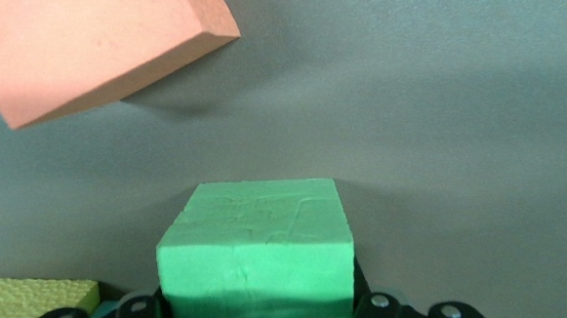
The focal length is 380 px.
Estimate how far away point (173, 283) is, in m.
0.109
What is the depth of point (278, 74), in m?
0.158
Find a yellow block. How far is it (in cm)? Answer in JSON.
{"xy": [11, 303], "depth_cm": 16.4}
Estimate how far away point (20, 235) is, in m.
0.177
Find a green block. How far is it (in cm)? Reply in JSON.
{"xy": [256, 256], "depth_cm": 10.5}
